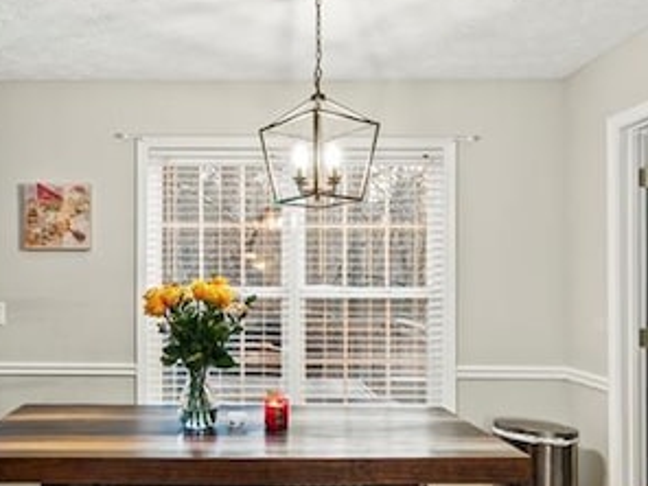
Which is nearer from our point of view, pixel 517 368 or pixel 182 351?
pixel 182 351

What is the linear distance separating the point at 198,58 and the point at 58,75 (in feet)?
2.64

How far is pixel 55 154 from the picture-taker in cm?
381

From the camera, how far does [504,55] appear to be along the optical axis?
3.69 metres

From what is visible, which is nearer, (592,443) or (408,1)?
(408,1)

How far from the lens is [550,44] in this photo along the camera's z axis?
356 centimetres

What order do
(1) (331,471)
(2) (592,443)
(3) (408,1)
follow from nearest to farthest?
(1) (331,471), (3) (408,1), (2) (592,443)

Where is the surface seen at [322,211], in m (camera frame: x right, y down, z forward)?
(-0.02, -0.17, 3.98)

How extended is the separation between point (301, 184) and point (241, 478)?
107 cm

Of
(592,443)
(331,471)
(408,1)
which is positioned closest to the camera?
(331,471)

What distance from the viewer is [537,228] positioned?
161 inches

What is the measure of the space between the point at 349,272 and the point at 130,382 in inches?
52.5

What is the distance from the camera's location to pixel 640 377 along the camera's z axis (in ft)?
11.4

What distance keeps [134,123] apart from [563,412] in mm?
2774

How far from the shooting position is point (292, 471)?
2.14 meters

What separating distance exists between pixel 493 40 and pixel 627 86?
635mm

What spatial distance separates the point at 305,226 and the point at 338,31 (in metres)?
1.10

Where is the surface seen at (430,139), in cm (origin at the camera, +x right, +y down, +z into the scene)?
(55, -55, 403)

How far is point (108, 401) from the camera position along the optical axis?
148 inches

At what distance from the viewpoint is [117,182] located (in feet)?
12.6

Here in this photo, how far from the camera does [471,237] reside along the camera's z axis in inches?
159

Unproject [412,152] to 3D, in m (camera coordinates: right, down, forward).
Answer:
(0.45, -0.48, 4.02)
